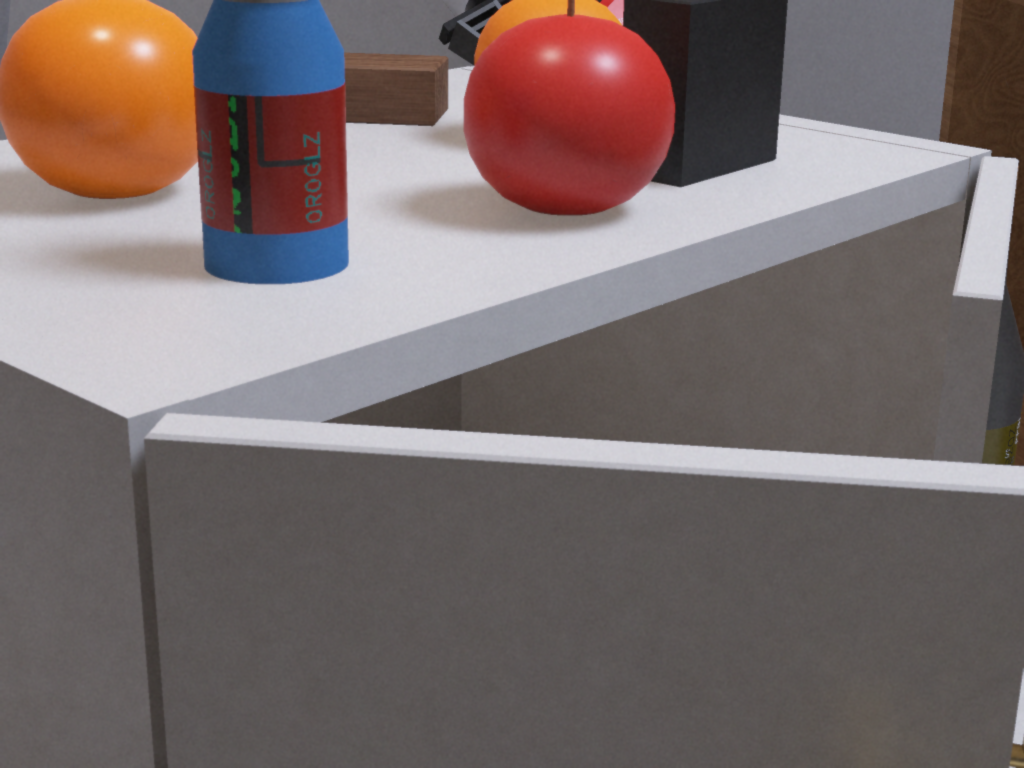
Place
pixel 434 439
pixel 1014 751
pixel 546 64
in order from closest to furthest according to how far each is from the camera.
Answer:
1. pixel 434 439
2. pixel 546 64
3. pixel 1014 751

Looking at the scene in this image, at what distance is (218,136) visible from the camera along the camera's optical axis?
0.45m

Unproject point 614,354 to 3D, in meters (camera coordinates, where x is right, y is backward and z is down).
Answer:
(0.051, -0.791, -0.015)

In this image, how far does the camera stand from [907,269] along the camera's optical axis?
2.184ft

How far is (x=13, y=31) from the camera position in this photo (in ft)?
13.32

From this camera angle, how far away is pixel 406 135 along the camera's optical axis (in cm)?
65.9

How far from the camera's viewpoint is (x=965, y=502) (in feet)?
1.10

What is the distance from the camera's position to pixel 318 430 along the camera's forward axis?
14.08 inches

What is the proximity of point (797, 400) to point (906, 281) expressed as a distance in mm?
82

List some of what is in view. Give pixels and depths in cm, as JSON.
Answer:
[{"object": "block", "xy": [396, 88], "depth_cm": 67.3}]

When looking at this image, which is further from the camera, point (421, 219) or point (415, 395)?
point (415, 395)

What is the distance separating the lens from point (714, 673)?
0.36 m

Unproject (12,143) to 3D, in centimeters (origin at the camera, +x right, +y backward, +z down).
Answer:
(-16.7, -53.4, -8.1)

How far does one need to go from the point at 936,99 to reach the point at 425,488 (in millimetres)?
4001

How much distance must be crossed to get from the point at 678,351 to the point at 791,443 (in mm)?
72

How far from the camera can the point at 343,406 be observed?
1.352ft

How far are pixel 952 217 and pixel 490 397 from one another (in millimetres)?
297

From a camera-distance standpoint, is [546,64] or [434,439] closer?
[434,439]
